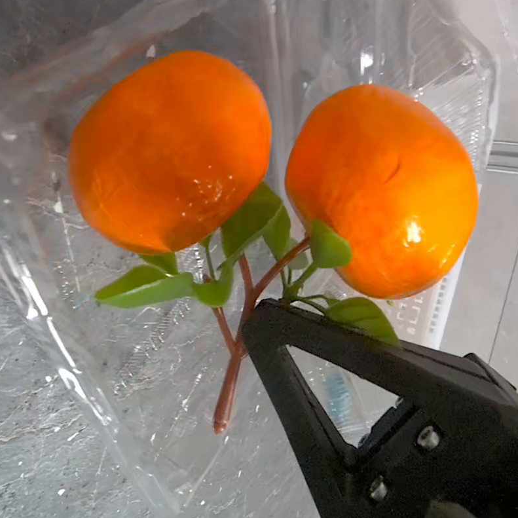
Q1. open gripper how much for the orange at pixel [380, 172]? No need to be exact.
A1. Around 43 millimeters

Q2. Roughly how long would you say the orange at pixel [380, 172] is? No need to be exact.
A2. Around 61 millimeters

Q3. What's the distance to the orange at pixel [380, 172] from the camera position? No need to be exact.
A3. Around 125 millimeters

